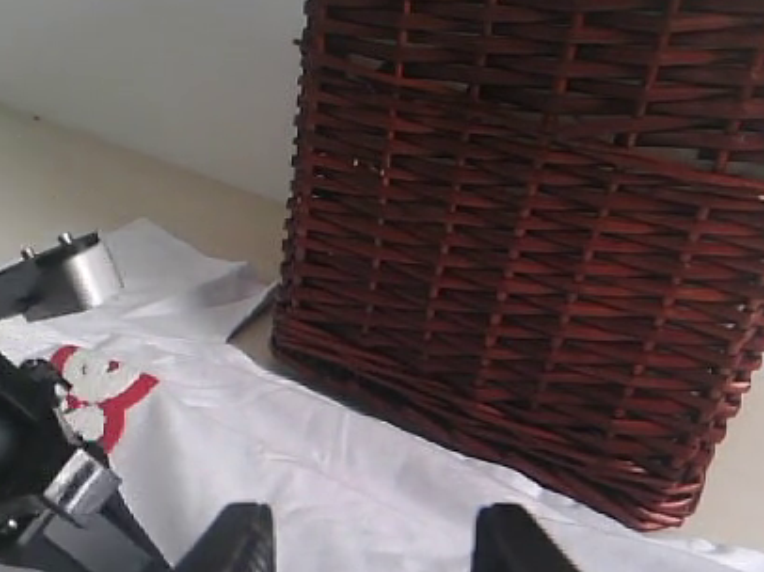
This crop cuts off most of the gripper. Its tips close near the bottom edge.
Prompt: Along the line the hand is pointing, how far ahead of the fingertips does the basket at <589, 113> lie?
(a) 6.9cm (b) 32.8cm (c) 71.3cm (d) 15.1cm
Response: (b)

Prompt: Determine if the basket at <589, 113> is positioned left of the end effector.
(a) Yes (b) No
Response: (b)

